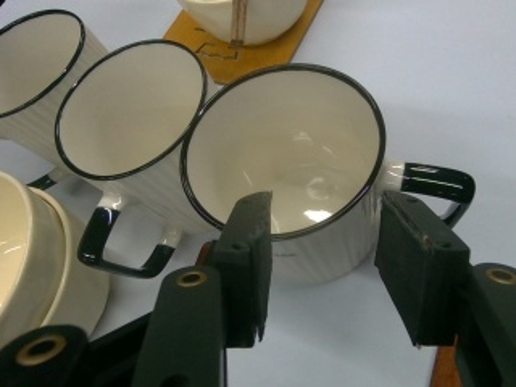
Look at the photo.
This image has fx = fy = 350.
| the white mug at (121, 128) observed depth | 224 millimetres. |
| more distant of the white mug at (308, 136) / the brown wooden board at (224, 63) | The brown wooden board. |
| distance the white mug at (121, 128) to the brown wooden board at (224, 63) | 121 millimetres. |
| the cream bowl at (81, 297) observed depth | 195 millimetres. |
